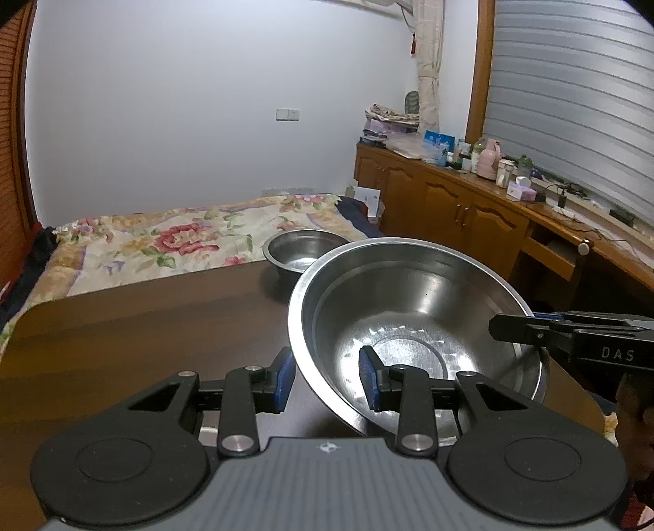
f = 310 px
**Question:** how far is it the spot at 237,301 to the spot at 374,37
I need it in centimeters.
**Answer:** 240.4 cm.

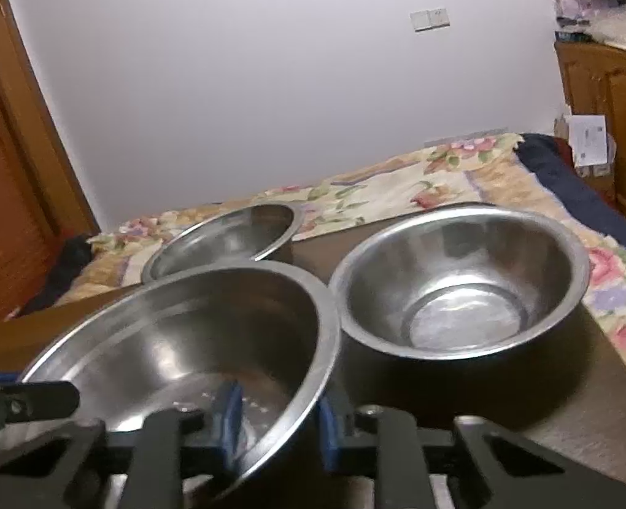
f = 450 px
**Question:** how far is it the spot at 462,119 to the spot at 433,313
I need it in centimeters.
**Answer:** 196.3 cm.

